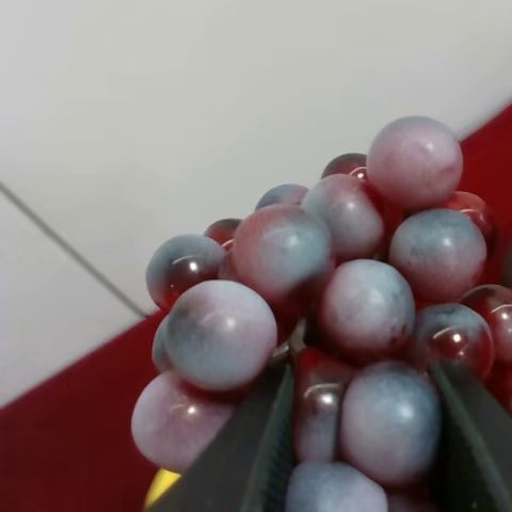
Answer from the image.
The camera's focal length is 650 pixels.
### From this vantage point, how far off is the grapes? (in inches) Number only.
4.2

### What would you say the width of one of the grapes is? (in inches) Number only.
0.6

